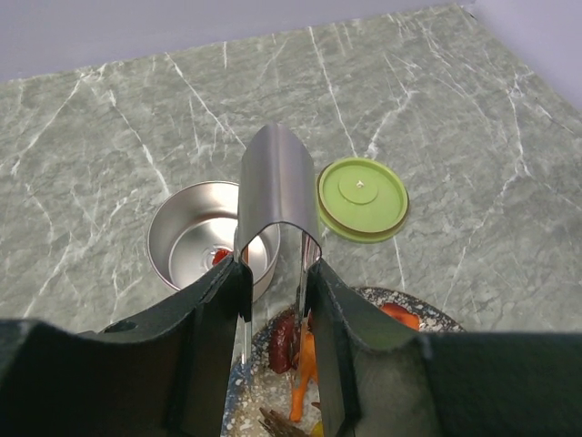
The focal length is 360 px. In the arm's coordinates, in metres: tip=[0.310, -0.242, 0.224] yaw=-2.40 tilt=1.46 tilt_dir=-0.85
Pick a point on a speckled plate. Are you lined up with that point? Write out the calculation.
Speckled plate: pixel (271, 387)
Where the gripper would land, going straight down: (254, 359)
Offset right in the picture ≈ 0.015 m
Offset up in the picture ≈ -0.021 m
Picture right, in the arm's axes = (cos(yaw), sin(yaw)) = (cos(-2.40), sin(-2.40)) = (-0.737, -0.675)
Picture up, in the arm's axes = (-sin(yaw), cos(yaw)) = (0.675, -0.737)
Move = offset right × picture right + offset up × picture up = 0.015 × (-0.737, -0.675) + (-0.021) × (0.675, -0.737) = (-0.025, 0.005) m
Goal = tip + move = (0.310, -0.242) + (-0.025, 0.005) = (0.285, -0.237) m
Length of the move = √((-0.025)² + 0.005²) = 0.025 m
Lined up (within 0.02 m)? 0.025 ≥ 0.02, so no
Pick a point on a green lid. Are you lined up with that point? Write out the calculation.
Green lid: pixel (362, 195)
Where the gripper would land, going straight down: (254, 359)
Offset right in the picture ≈ 0.113 m
Offset up in the picture ≈ 0.185 m
Picture right, in the arm's axes = (cos(yaw), sin(yaw)) = (cos(-2.40), sin(-2.40)) = (-0.737, -0.675)
Picture up, in the arm's axes = (-sin(yaw), cos(yaw)) = (0.675, -0.737)
Move = offset right × picture right + offset up × picture up = 0.113 × (-0.737, -0.675) + 0.185 × (0.675, -0.737) = (0.042, -0.213) m
Goal = tip + move = (0.310, -0.242) + (0.042, -0.213) = (0.352, -0.455) m
Length of the move = √(0.042² + (-0.213)²) = 0.217 m
Lined up (within 0.02 m)? 0.217 ≥ 0.02, so no
